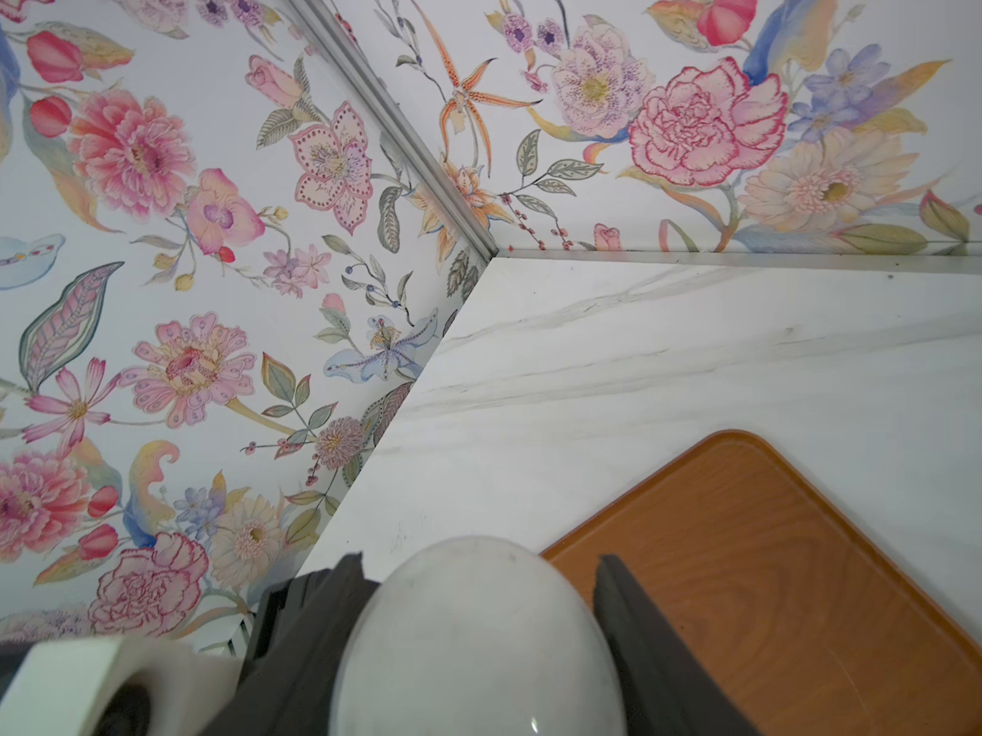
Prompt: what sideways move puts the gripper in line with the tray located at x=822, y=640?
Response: right 24.3 centimetres

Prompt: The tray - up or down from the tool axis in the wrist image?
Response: down

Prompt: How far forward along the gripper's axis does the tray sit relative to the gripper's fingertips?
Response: ~11.6 centimetres

